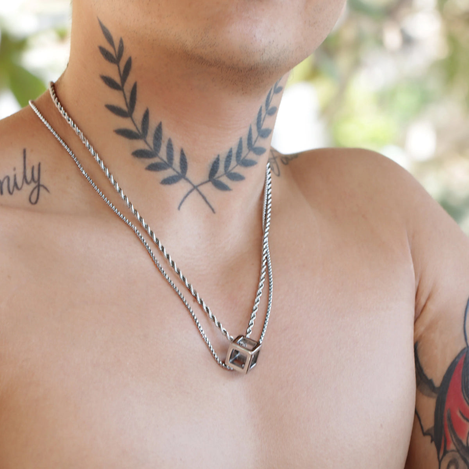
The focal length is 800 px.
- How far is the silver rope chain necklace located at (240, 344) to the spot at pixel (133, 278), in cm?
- Roughly 7.4 cm.
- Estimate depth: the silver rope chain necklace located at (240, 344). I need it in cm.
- Roughly 46.9 cm.
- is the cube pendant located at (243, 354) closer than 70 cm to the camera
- Yes.
